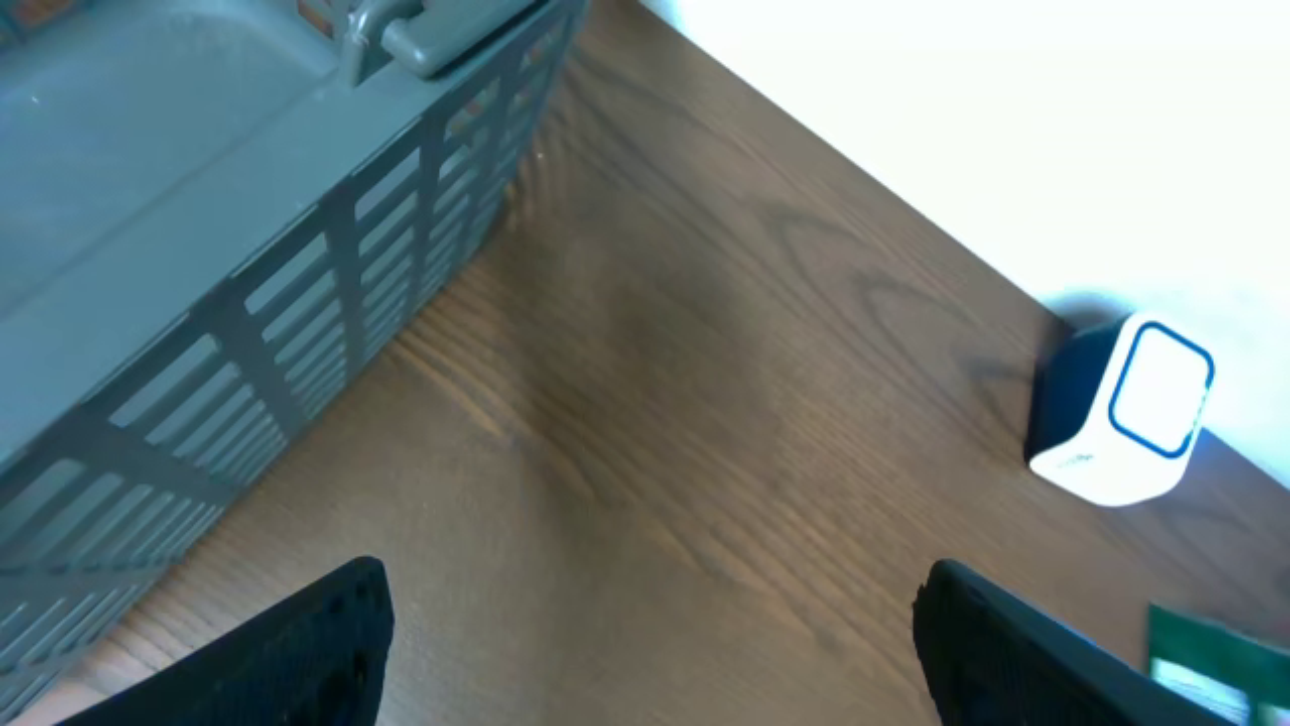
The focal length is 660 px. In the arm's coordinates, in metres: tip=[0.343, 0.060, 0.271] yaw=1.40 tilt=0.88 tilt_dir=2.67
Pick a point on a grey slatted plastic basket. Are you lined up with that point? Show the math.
Grey slatted plastic basket: at (194, 285)
Going straight down, the gripper lands at: (465, 607)
Offset right in the image ≈ -0.071 m
Offset up in the image ≈ 0.047 m
Image right, in the arm's axes = (cos(yaw), sin(yaw)) = (cos(1.40), sin(1.40)) = (0.170, 0.985)
Image up, in the arm's axes = (-sin(yaw), cos(yaw)) = (-0.985, 0.170)
Move = offset right × image right + offset up × image up = -0.071 × (0.170, 0.985) + 0.047 × (-0.985, 0.170) = (-0.058, -0.062) m
New position = tip + move = (0.343, 0.060) + (-0.058, -0.062) = (0.285, -0.002) m
Distance to move = √((-0.058)² + (-0.062)²) = 0.085 m
Lined up (within 0.02 m)? 0.085 ≥ 0.02, so no
